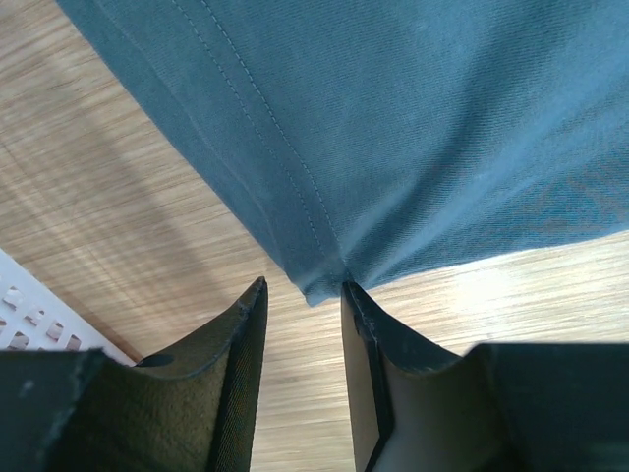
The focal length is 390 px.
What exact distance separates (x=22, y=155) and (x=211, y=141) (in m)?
0.067

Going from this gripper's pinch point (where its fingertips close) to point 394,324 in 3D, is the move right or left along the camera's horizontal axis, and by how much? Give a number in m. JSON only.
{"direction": "right", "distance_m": 0.023}

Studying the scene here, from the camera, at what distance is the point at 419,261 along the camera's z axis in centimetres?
14.3

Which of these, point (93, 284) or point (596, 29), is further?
point (93, 284)

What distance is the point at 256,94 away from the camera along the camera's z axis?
0.108m

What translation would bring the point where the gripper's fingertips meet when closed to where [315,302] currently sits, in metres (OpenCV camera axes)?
(0.004, 0.009, 0.014)

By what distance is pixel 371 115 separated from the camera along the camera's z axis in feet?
0.361

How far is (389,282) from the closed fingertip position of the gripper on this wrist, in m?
0.034

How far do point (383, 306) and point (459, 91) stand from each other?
0.307ft

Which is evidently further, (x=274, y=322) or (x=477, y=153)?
(x=274, y=322)

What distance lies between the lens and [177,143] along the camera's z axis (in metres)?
0.120

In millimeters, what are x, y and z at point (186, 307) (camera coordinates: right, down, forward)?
(-58, 31, 174)

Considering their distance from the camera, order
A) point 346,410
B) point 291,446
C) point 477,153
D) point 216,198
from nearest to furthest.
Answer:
point 477,153 < point 216,198 < point 346,410 < point 291,446

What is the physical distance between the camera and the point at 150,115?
4.50 inches

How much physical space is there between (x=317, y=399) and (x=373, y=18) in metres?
0.198

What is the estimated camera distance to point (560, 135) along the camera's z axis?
4.19 inches

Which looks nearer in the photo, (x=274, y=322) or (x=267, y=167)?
(x=267, y=167)

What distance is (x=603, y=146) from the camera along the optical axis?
0.107 m

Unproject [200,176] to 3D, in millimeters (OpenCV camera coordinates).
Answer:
(-38, -21, 128)

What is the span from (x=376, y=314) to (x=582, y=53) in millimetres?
81

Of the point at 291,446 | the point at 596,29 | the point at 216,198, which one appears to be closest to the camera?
the point at 596,29

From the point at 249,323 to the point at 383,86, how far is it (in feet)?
0.238

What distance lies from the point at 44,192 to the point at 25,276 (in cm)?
4.0

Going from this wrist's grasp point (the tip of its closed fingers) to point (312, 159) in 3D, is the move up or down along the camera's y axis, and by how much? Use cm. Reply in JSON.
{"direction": "up", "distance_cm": 4.3}

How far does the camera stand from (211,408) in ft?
0.194

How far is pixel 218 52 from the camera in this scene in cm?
10.1

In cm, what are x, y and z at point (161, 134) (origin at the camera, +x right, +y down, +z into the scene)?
(-4.8, -3.2, 11.9)
